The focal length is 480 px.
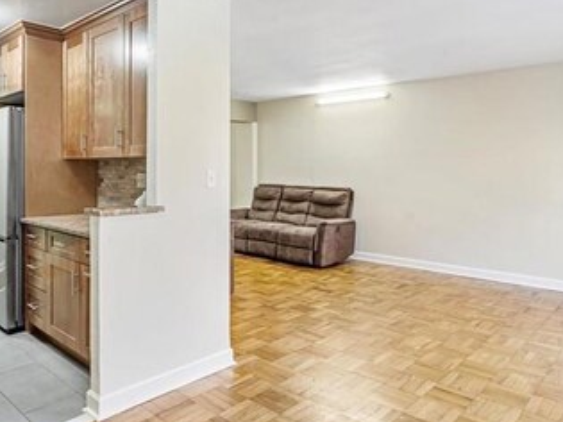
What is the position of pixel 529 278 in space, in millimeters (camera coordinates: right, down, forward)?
(2548, 665, 5184)

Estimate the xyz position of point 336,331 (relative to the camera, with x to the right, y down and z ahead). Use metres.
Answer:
(0.40, 0.89, 3.74)

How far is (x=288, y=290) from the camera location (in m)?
4.93

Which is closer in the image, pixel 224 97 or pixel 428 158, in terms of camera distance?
pixel 224 97

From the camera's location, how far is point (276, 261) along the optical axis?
20.8 feet

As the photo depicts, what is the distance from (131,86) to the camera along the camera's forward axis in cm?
296

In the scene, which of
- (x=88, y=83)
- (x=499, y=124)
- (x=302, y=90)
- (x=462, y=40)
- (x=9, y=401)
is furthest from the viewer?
(x=302, y=90)

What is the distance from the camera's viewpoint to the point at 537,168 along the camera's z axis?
16.5 feet

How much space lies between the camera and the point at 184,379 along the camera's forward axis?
9.14 ft

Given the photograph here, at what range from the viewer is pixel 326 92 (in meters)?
6.57

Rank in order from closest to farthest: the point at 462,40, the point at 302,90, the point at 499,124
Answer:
the point at 462,40, the point at 499,124, the point at 302,90

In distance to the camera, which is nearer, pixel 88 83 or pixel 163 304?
pixel 163 304

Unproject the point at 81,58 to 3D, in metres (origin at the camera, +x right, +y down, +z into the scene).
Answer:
(-1.48, -1.14, 3.40)

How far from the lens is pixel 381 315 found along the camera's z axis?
13.6ft

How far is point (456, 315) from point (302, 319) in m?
1.29

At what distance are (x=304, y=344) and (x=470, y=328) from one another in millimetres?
1347

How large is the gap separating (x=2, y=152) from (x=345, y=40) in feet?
9.36

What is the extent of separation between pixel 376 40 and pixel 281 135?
3.44 meters

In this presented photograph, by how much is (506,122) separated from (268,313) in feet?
10.7

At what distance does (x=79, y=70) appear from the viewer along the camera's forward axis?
11.2 ft

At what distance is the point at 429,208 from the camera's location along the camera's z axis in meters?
5.84

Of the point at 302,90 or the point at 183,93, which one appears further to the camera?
the point at 302,90

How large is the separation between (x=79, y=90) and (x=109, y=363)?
6.68ft
